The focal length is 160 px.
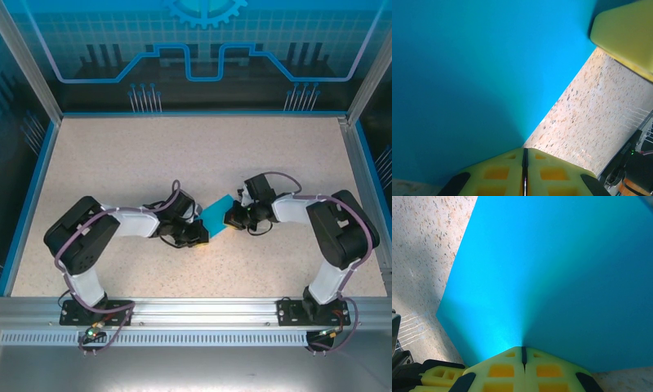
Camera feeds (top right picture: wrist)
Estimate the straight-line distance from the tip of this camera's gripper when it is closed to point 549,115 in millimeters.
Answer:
29

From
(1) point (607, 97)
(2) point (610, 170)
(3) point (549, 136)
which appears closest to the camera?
(3) point (549, 136)

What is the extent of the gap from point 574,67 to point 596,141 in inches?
5.16

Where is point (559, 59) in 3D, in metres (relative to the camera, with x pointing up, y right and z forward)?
(0.020, 0.019, 0.084)

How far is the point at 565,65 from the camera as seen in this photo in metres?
0.089

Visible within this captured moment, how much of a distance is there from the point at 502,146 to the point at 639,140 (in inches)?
18.62

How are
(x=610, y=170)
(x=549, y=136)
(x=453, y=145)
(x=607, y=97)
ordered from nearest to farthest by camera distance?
(x=453, y=145)
(x=549, y=136)
(x=607, y=97)
(x=610, y=170)

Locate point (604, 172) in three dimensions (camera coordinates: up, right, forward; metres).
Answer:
(-0.138, 0.153, 0.292)

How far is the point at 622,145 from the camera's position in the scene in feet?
1.076

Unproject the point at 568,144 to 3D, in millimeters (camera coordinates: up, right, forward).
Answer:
(-40, 39, 134)

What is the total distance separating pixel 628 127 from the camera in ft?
0.990

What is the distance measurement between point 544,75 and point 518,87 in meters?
0.017

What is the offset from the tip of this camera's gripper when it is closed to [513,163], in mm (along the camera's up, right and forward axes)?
(5, -5, -22)

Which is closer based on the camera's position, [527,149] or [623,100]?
[527,149]

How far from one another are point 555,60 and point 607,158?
267 mm

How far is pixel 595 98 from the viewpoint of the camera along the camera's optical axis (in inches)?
5.44

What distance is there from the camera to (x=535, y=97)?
81mm

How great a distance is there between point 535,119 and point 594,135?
0.115 m

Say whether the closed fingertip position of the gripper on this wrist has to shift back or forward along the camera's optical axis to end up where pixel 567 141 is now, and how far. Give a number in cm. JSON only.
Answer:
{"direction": "forward", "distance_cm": 3.7}

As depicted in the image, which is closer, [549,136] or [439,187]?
[439,187]

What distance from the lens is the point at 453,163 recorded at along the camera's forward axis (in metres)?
0.064

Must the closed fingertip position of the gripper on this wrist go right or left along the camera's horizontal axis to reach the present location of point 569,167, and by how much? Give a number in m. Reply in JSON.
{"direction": "right", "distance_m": 0.019}

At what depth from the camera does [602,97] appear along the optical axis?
5.84 inches

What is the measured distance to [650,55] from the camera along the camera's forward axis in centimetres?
7.2

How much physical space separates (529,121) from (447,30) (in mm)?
58

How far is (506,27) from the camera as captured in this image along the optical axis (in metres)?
0.057

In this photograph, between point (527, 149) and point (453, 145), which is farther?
point (527, 149)
